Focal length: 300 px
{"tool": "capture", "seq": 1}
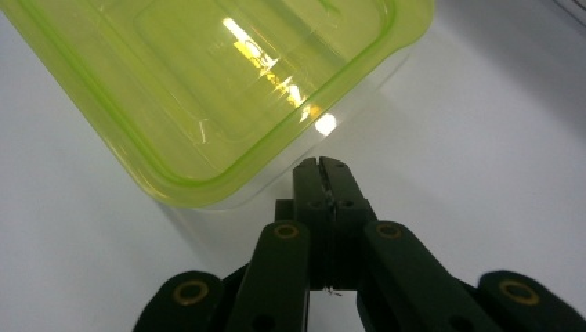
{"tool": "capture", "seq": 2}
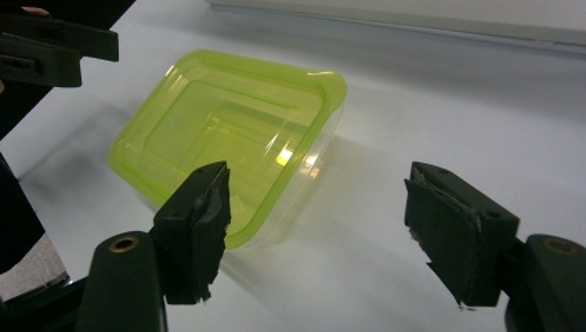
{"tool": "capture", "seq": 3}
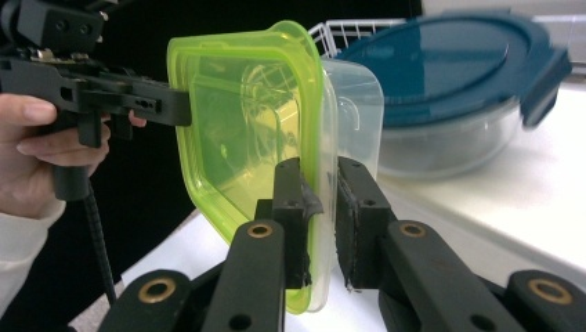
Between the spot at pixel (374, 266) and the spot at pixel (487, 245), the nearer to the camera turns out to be the spot at pixel (374, 266).
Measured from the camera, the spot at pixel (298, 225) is 2.9 in away.
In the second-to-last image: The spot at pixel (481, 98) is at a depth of 7.0 in.
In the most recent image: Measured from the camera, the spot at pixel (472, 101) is 6.6 in away.
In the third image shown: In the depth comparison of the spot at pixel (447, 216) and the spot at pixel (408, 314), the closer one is the spot at pixel (408, 314).
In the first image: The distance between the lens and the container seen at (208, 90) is 5.9 in.
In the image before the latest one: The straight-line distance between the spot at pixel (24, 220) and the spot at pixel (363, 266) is 51.2 in.
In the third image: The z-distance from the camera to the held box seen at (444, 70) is 7.9 in.
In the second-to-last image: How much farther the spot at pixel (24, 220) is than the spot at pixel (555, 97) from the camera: 34.0 in.
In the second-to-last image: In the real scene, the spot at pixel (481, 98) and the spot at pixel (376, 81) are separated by 2.7 in, point to point.
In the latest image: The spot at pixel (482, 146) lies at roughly 8.2 in from the camera.
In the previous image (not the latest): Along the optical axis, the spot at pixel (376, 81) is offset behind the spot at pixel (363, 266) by 2.1 in.
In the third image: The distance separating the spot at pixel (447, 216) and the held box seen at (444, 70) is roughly 3.8 in.
